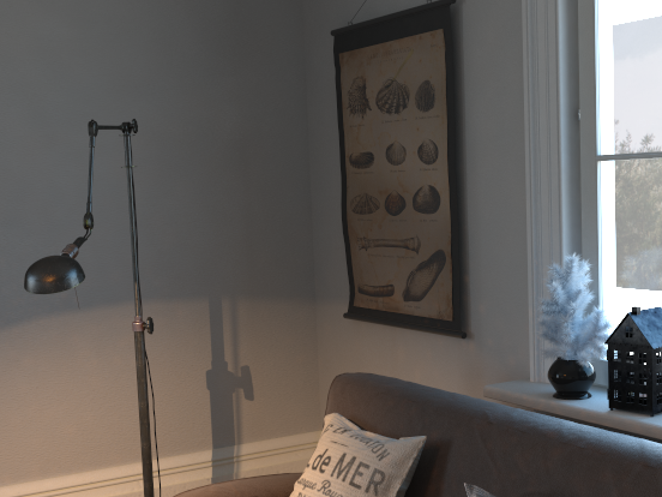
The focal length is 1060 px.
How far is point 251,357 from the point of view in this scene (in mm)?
4406

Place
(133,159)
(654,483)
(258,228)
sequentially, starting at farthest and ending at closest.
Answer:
(258,228), (133,159), (654,483)

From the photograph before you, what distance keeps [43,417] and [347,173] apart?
1.48m

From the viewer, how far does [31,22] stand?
12.9 ft

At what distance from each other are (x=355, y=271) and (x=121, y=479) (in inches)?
47.8

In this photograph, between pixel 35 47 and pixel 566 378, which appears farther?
pixel 35 47

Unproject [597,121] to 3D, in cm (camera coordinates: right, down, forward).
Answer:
(78, -37, 310)

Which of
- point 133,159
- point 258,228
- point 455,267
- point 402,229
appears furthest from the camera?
point 258,228

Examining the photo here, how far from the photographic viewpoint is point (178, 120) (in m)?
4.22

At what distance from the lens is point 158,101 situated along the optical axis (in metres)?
4.18

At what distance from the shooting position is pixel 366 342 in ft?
13.8

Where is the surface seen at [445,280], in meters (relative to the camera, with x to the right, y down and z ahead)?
(0.40, 0.11, 3.66)

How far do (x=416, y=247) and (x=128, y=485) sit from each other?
1.47 meters

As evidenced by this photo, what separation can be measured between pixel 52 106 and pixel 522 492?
238cm

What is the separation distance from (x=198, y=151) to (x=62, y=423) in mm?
1174

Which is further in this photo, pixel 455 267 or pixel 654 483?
pixel 455 267

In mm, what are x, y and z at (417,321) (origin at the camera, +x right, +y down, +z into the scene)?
(314, 262, 3824)

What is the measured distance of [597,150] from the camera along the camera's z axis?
10.2 feet

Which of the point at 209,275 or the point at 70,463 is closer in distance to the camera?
the point at 70,463

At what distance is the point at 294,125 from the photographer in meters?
4.47

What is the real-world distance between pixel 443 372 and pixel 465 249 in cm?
47

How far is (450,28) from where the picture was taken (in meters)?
3.54

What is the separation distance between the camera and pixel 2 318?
390 centimetres
